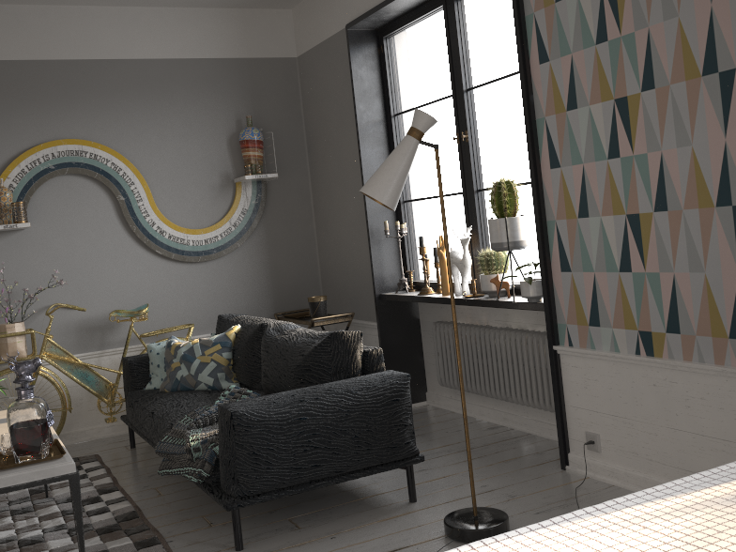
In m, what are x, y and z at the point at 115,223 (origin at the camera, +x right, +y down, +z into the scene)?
(-1.78, -0.37, 5.77)

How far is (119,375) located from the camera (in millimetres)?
5595

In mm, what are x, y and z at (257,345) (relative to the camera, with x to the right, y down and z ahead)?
(-620, 386, 4670)

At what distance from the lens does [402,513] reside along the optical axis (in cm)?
367

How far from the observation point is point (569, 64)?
3.71 meters

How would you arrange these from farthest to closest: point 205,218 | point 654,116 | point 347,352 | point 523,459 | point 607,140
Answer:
point 205,218
point 523,459
point 347,352
point 607,140
point 654,116

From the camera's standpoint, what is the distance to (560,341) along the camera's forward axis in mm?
4018

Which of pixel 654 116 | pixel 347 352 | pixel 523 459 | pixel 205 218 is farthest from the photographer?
pixel 205 218

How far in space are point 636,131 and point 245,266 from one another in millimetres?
3483

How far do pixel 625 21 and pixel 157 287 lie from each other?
3.77 m

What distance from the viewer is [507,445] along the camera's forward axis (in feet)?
15.0

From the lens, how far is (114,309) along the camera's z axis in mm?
5771

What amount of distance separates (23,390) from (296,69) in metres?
3.91

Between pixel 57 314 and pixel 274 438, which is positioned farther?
pixel 57 314

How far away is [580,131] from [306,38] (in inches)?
121

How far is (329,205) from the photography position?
618 centimetres

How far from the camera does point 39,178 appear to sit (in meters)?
5.50

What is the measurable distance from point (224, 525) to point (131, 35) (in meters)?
3.65

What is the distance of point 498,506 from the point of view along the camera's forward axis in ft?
12.0

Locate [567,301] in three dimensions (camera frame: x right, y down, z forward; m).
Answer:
(0.93, 0.12, 3.94)

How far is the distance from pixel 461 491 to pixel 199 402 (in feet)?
4.90

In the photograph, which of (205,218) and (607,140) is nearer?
(607,140)

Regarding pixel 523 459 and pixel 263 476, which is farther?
pixel 523 459
